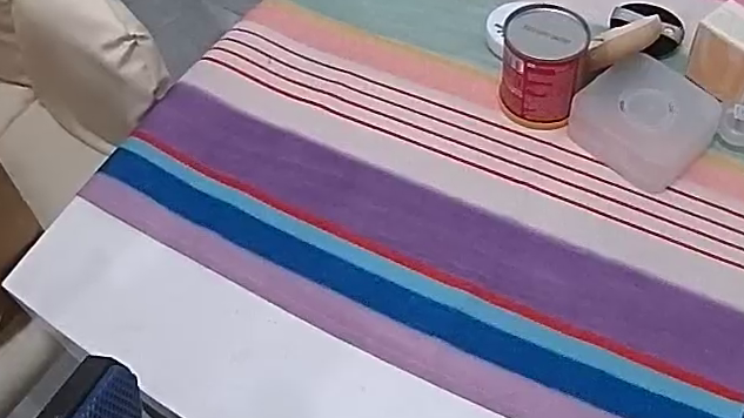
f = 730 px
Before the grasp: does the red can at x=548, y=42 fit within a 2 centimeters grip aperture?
No.
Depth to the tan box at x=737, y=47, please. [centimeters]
The tan box at x=737, y=47 sits about 44.1 centimeters away.
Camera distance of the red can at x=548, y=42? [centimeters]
I'd say 43.1 centimeters.
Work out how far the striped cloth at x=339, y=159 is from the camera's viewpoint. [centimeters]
Maybe 45.1 centimeters.
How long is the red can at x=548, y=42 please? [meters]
0.079 meters.
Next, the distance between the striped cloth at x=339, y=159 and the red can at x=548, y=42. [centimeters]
Somewhere around 14.8 centimeters.
